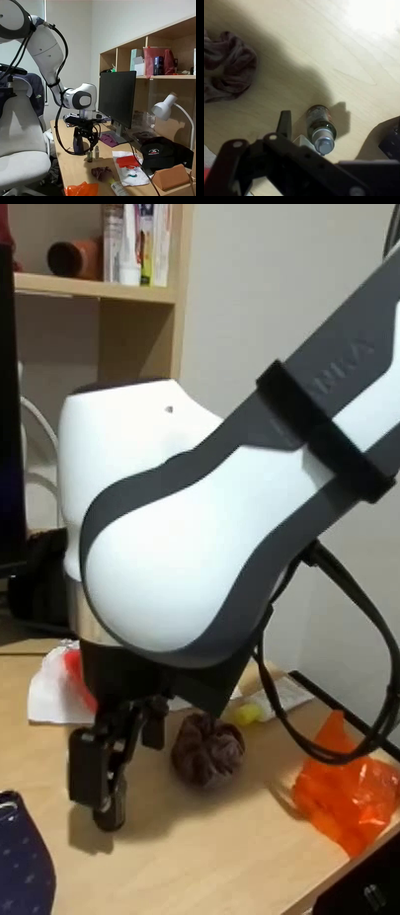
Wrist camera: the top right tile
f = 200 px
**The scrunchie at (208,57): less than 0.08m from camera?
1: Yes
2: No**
2

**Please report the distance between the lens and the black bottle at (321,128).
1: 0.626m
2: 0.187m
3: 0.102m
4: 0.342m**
2

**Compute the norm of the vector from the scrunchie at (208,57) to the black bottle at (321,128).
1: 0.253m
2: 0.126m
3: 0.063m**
2

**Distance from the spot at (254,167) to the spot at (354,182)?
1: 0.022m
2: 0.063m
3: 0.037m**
2

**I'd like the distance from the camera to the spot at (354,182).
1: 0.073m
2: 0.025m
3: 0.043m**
1

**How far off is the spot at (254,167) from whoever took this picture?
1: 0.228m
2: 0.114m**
2

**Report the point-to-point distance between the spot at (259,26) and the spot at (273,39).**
0.020m

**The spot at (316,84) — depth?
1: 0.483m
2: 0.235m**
2

